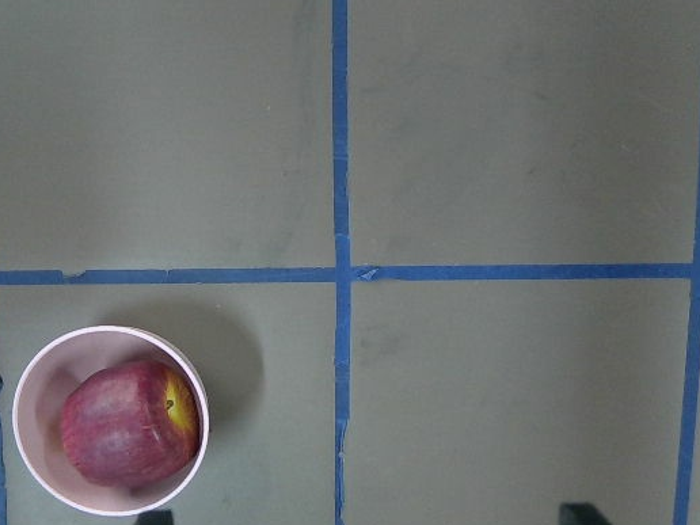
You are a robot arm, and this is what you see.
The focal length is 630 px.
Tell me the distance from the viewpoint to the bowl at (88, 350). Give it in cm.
Roughly 41 centimetres
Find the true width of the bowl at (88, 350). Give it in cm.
Roughly 12 centimetres
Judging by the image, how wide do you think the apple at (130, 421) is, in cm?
Roughly 8 centimetres
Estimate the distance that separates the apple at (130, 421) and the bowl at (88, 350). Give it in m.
Roughly 0.08 metres
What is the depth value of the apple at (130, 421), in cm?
Roughly 36 centimetres
